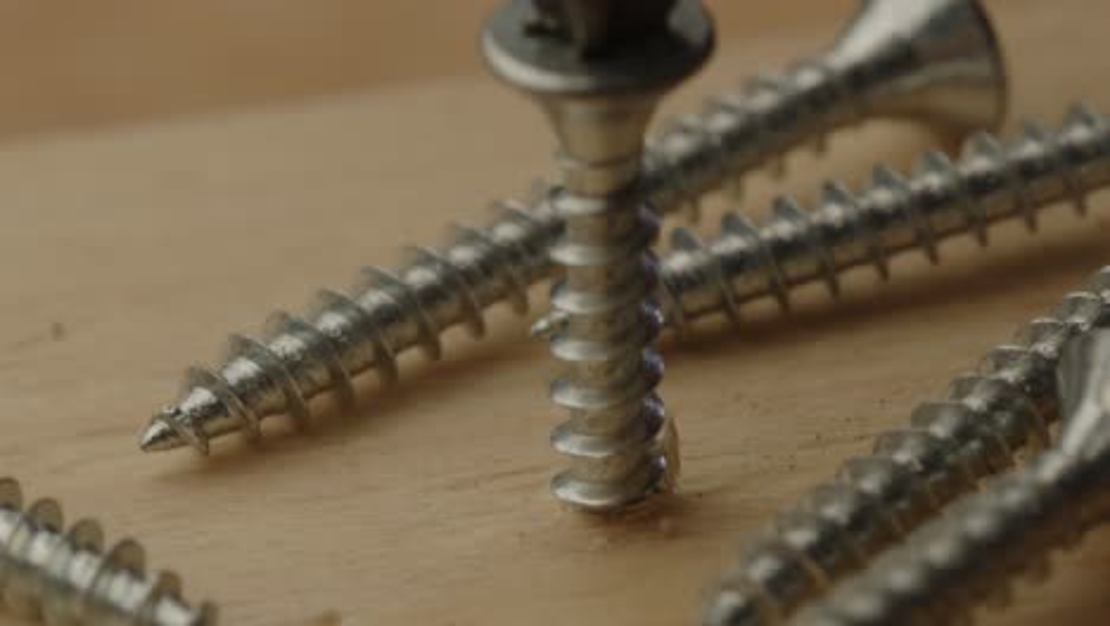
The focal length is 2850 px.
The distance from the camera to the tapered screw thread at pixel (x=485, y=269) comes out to 0.13 metres.
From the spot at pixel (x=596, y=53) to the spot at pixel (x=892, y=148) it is 0.04 metres.
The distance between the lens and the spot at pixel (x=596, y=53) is 0.10 metres.
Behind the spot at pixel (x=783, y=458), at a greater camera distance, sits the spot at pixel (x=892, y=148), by 0.02 metres.
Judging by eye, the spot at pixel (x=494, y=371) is 0.13 metres from the camera.
